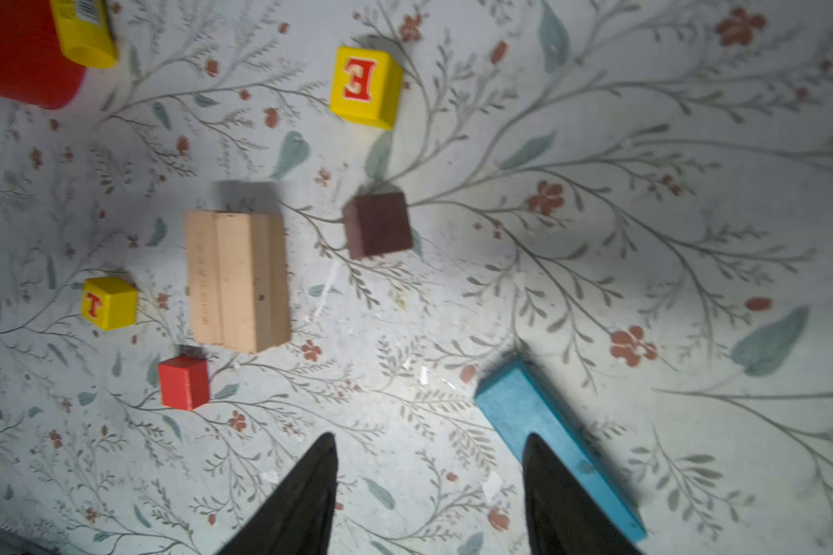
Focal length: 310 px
Prompt: The dark brown wooden block at column 376, row 215 is fixed in place; which horizontal direction should the red cube at column 181, row 373 be shifted to reach it?
Response: right

Prompt: Would the blue plank at column 516, row 401 need to move right or left in this photo to end up aligned with the gripper?
Response: left

Prompt: Would a 2.7 centimeters advance of the gripper push its fingertips past the spot where they're even with the blue plank at column 516, row 401?
Response: nope

Prompt: depth check: moving the blue plank at column 516, row 401 to the red cube at column 181, row 373, does it go closer to the camera or farther from it?
Response: farther

Prompt: Looking from the blue plank at column 516, row 401 in the image, is the dark brown wooden block at column 376, row 215 up or down?
Response: up

Prompt: In the image, to move the dark brown wooden block at column 376, row 215 to the red cube at column 181, row 373, is the direction down or up?
Response: down

